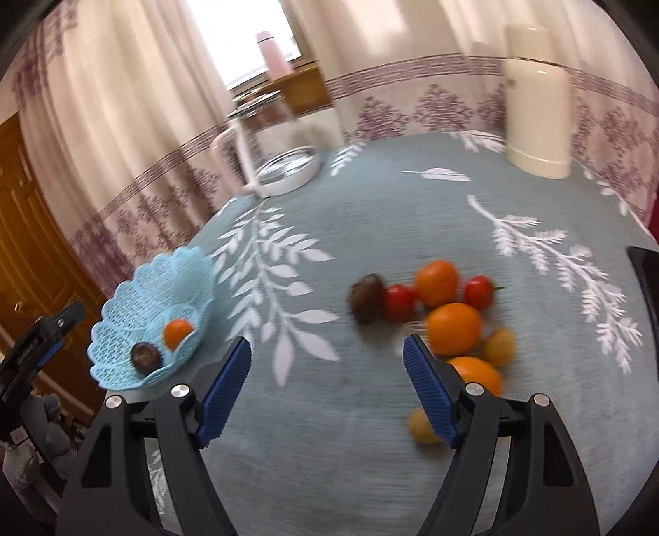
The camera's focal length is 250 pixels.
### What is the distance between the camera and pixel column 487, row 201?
10.2in.

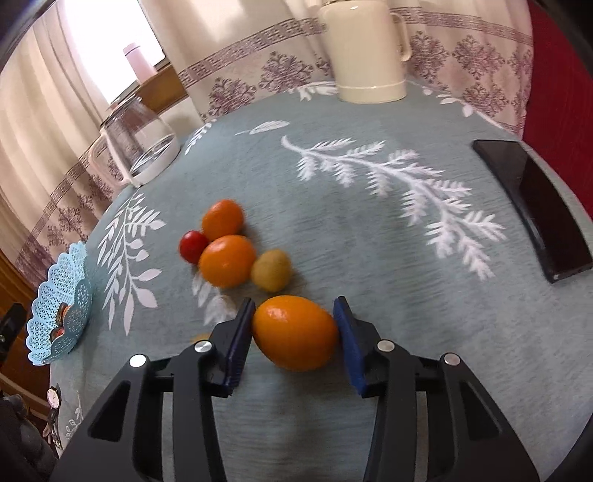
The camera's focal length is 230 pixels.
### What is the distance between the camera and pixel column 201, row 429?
1.5in.

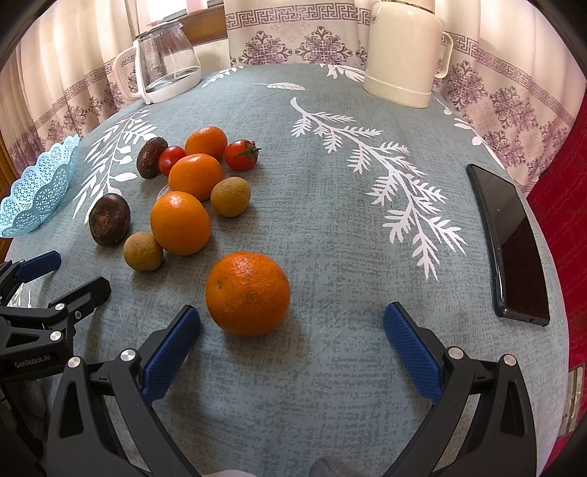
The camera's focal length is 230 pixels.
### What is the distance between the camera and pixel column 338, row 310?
4.3in.

